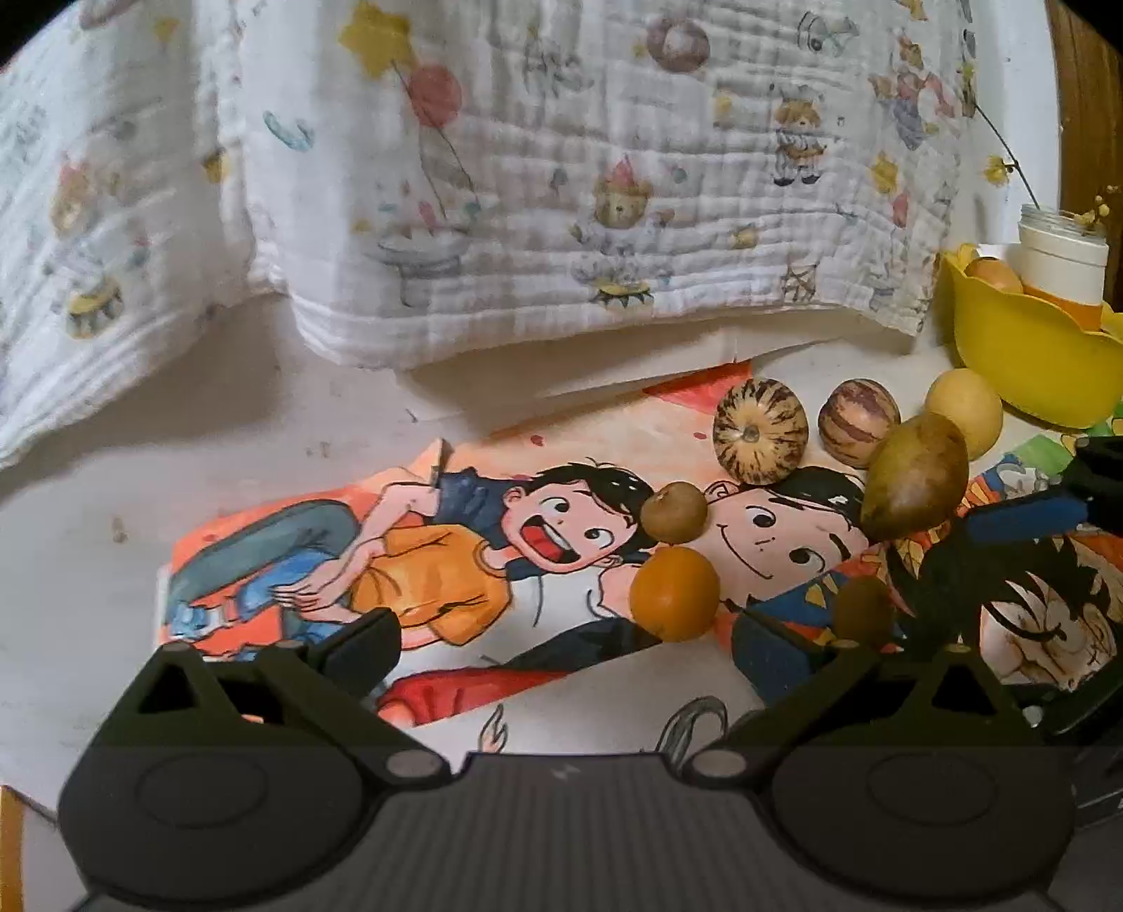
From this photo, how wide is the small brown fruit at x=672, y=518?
1.2 in
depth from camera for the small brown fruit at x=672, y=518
8.7 in
